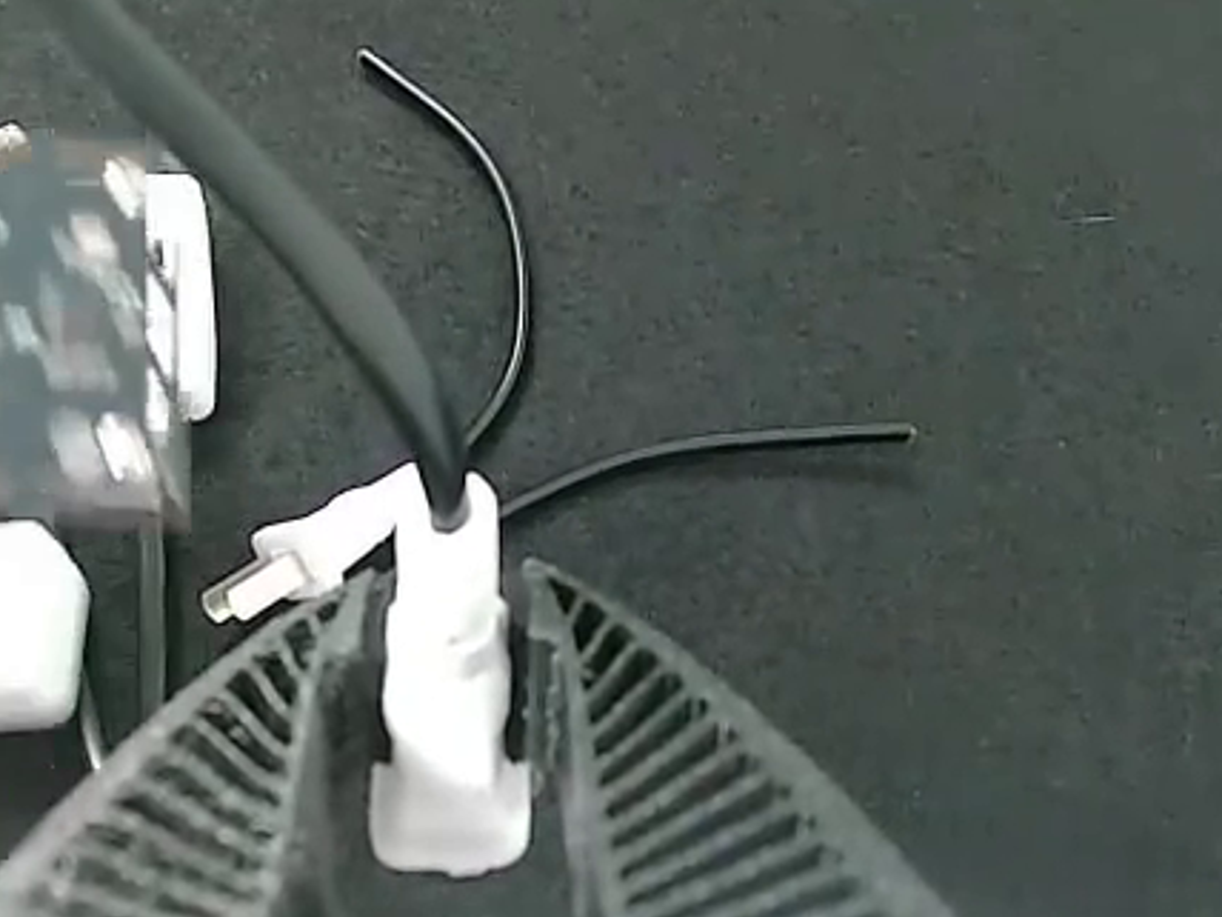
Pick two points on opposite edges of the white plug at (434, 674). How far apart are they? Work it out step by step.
Actual size ≈ 1.2 cm
Edges: (384, 674), (509, 674)
Size in the image = 509 - 384 = 125 px
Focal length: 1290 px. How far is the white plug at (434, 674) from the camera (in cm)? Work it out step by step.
Depth = focal length * actual size / size in the image = 1290 * 1.2 / 125 = 12.4 cm
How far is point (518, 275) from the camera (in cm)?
28.0
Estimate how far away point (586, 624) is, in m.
0.125
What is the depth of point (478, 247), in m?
0.287
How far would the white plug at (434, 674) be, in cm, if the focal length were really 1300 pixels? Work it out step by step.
Depth = focal length * actual size / size in the image = 1300 * 1.2 / 125 = 12.5 cm
